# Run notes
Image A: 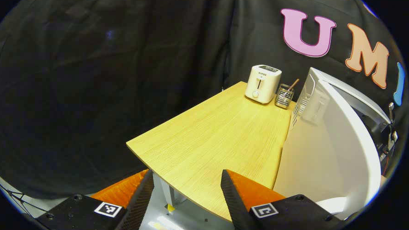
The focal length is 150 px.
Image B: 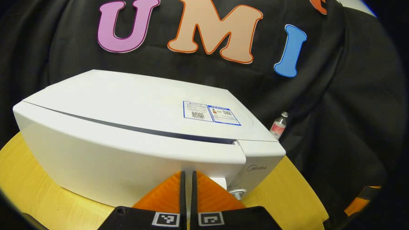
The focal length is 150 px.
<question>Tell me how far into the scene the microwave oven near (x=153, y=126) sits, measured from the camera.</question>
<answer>14.4 centimeters</answer>
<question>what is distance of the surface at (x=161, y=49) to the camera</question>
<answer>49.8 centimeters</answer>
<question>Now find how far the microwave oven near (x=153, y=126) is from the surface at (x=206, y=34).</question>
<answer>48.7 centimeters</answer>
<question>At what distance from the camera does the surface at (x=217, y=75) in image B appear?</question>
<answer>56.1 centimeters</answer>
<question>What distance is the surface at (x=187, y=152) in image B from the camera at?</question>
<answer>12.5 centimeters</answer>
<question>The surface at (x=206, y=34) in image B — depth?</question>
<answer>47.2 centimeters</answer>
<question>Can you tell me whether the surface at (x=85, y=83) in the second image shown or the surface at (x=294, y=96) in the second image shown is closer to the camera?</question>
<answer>The surface at (x=85, y=83) in the second image shown</answer>
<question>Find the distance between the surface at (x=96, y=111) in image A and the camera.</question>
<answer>39.5 centimeters</answer>
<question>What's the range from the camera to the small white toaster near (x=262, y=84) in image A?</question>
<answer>59.9 centimeters</answer>
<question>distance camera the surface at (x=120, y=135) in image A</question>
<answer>52.3 centimeters</answer>
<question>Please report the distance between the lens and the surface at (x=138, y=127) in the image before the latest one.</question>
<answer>58.4 centimeters</answer>
